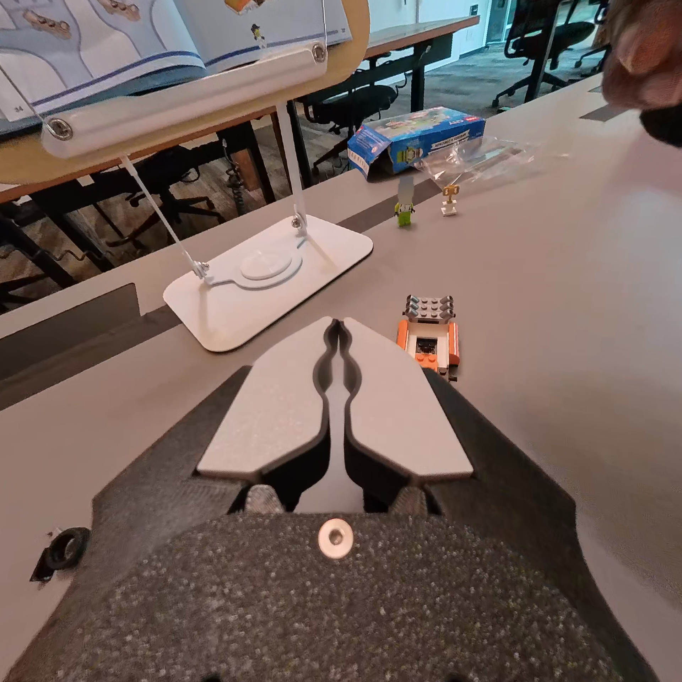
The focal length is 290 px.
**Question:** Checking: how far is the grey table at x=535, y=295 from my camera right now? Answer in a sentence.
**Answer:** The range from the camera to the grey table at x=535, y=295 is 255 mm.

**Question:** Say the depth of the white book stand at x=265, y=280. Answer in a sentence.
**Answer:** From the viewpoint of this photo, the white book stand at x=265, y=280 is 321 mm away.

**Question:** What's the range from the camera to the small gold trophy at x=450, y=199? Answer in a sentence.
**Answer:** The image puts the small gold trophy at x=450, y=199 at a depth of 355 mm.

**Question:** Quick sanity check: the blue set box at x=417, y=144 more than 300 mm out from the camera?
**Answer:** Yes

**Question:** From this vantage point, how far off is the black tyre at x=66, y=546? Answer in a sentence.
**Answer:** The estimated depth of the black tyre at x=66, y=546 from the camera is 176 mm.

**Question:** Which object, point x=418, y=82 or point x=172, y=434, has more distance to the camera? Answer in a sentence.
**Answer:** Seen from the camera, of point x=418, y=82 and point x=172, y=434 the further one is point x=418, y=82.

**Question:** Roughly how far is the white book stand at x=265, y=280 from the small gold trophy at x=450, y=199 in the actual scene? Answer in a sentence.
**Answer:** Between the white book stand at x=265, y=280 and the small gold trophy at x=450, y=199, the distance is 248 mm.

